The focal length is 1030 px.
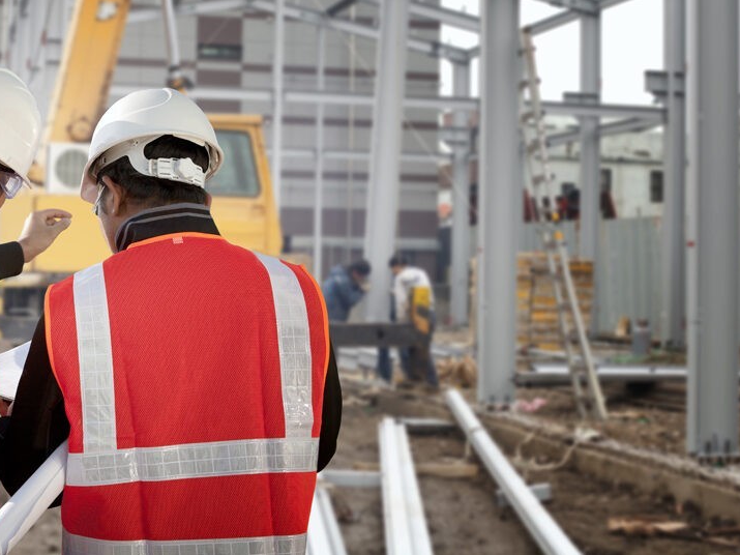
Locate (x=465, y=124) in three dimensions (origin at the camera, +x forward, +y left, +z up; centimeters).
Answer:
(2315, -213, 342)

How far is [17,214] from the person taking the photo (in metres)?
9.51

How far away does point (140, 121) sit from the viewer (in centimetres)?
199

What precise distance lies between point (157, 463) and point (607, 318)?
61.8 ft

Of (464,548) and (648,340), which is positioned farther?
(648,340)

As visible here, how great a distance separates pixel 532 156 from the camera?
32.3 feet

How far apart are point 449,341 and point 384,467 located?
12.2m

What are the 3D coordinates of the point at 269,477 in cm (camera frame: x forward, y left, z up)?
(187, 18, -36)

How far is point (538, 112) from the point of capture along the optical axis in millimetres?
9580

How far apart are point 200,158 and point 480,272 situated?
309 inches

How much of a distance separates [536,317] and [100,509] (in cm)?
1387

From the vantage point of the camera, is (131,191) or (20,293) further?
(20,293)

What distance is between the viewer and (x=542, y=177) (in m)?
9.92

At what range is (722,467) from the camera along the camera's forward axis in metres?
6.99

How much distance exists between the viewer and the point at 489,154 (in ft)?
31.7

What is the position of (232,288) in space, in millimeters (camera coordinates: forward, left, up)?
(1849, 249, -20)

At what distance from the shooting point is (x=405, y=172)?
2996 centimetres

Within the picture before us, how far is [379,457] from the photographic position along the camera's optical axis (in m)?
8.41

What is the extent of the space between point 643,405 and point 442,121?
90.8 feet

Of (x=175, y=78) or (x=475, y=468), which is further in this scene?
(x=175, y=78)

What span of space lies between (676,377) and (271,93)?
7.28 meters

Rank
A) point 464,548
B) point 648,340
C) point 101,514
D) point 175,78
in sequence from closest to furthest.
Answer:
point 101,514
point 464,548
point 175,78
point 648,340

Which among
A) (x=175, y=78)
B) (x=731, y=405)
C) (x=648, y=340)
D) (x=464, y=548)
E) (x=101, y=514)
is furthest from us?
(x=648, y=340)
